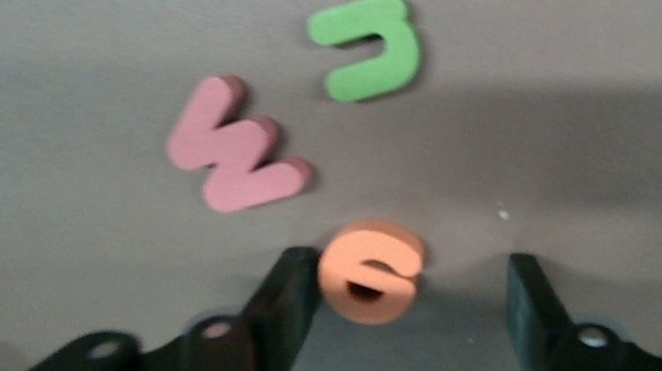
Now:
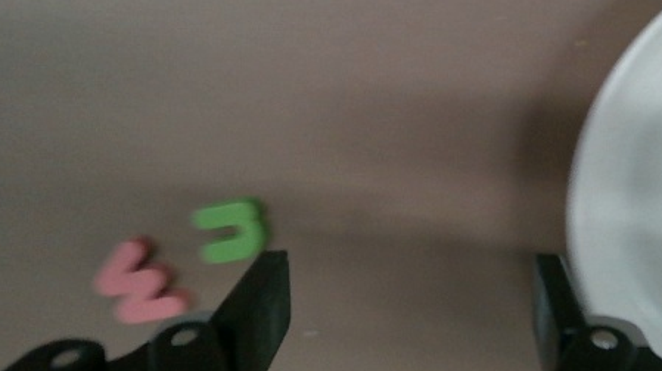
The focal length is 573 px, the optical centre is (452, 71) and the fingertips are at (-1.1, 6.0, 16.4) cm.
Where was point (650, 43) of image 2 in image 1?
out of view
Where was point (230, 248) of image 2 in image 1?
[370, 74]
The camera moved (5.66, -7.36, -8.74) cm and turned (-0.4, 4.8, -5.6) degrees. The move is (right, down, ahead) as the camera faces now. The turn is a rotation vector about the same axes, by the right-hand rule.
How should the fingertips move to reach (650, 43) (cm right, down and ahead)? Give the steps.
Same point in image 1: out of view, so can't triangulate
Estimated depth ≈ 20.6 cm
Right of the camera = (x − centre x) × depth / focal length = (650 − 452) × 20.6 / 573 = 7.1 cm
Down from the camera = (y − centre y) × depth / focal length = (43 − 71) × 20.6 / 573 = -1.0 cm
From the fingertips = (right, down, depth) − fingertips = (7.1, -1.0, 20.6) − (-1.1, 6.0, 16.4) = (8.2, -7.0, 4.2) cm
Is that point where the fingertips would close? no
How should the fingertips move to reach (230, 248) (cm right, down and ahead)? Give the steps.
Same point in image 1: (370, 74)
Lens distortion: small
With the camera's turn undone = (370, 74) rotated by (0.4, -4.8, 5.6) degrees = (321, 60)
Parallax in y = 60 − 248 = -188 px
Pixels from centre = 60 − 71 = -11 px
Depth = (focal length × move down − pixels from centre × move ahead) / parallax = (573 × (-7.36) − (-11) × (-8.74)) / (-188) = (-4217.28 − 96.14) / (-188) = -4313.42 / (-188) = 22.9 cm
Right of the camera = (x − centre x) × depth / focal length = (230 − 452) × 22.9 / 573 = -8.9 cm
Down from the camera = (y − centre y) × depth / focal length = (248 − 71) × 22.9 / 573 = 7.1 cm
From the fingertips = (right, down, depth) − fingertips = (-8.9, 7.1, 22.9) − (-1.1, 6.0, 16.4) = (-7.8, 1.1, 6.5) cm
Is that point where the fingertips would close? no
